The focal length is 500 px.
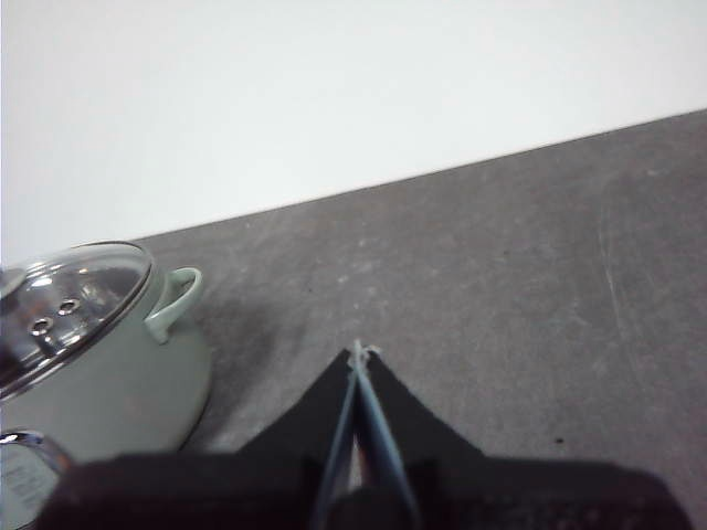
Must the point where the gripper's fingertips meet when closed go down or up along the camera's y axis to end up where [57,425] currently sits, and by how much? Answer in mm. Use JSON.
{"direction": "down", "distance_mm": 77}

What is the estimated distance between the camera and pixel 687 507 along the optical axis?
0.271 meters

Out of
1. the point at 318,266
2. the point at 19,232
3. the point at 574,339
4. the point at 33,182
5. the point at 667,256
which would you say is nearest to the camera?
the point at 574,339

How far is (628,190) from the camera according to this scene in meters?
0.565

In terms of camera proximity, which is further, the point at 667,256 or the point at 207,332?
the point at 207,332

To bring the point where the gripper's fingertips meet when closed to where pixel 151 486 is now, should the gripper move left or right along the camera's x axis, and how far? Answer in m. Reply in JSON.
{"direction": "left", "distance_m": 0.022}

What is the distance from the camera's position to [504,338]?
41.9cm

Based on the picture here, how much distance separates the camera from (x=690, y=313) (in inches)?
15.23

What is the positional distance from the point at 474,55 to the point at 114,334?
22.34 inches

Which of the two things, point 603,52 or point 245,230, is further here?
point 245,230

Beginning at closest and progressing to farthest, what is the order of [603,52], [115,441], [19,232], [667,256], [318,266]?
[115,441] < [667,256] < [318,266] < [603,52] < [19,232]

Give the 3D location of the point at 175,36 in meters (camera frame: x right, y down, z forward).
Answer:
(-0.260, -0.315, 0.694)

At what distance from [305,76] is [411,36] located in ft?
0.512

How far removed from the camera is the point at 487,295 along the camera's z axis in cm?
47.5

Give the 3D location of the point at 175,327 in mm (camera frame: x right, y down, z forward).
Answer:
(-148, 51, 394)

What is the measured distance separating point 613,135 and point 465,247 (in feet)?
1.061

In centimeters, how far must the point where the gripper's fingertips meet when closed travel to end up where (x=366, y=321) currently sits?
36.0

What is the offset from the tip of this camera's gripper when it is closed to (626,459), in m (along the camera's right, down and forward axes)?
(0.160, 0.093, 0.169)

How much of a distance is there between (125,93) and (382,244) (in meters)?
0.456

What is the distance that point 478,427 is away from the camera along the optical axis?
0.351 meters

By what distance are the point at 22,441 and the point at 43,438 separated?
1.1 cm

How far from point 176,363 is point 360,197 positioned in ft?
1.439

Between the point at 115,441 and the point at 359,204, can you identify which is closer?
the point at 115,441

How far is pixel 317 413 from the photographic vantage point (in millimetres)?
92

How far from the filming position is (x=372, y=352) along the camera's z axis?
44.7 centimetres

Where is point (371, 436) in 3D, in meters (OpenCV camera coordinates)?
(0.002, 0.034, 0.098)

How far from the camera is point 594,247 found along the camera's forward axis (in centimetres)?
49.2
